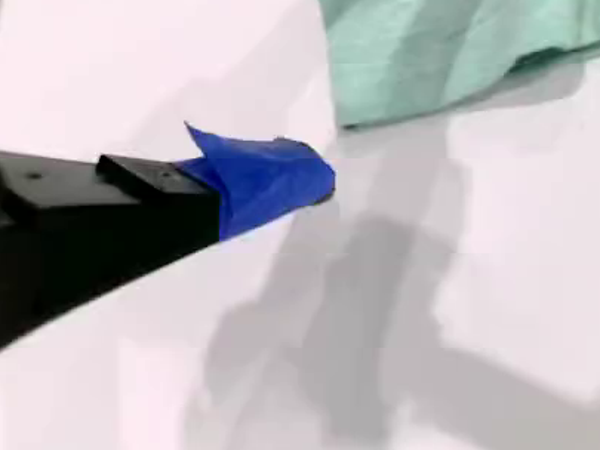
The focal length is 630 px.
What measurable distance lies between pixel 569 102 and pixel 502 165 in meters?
0.016

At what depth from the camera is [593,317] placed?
9.6 cm

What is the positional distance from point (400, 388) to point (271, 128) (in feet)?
0.228

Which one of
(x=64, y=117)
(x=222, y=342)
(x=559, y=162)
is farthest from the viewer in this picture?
(x=64, y=117)

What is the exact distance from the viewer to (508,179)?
0.106m

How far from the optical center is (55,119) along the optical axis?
0.722 feet

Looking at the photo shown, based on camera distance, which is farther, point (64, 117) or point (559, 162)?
point (64, 117)

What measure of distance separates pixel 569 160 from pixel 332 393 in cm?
7.0

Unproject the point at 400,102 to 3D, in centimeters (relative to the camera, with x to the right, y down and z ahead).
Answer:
(1.9, -2.6, 12.0)

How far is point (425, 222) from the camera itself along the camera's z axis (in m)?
0.118

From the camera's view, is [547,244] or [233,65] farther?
[233,65]

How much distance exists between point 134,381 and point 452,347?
9.8cm

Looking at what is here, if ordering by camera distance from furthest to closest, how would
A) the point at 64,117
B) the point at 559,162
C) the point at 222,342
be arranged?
1. the point at 64,117
2. the point at 222,342
3. the point at 559,162

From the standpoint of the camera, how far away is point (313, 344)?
13.6 cm

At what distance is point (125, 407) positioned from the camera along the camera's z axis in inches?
7.13

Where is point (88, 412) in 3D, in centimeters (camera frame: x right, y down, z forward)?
(-5.7, 5.7, 19.3)

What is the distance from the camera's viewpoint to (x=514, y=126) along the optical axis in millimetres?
106

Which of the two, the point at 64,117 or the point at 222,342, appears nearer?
the point at 222,342

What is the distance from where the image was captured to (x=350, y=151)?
131 millimetres

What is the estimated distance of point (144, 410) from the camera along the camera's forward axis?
0.574 ft

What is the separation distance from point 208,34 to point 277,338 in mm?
86

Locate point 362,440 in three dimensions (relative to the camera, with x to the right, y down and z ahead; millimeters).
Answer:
(12, 46, 126)

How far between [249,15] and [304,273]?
71mm
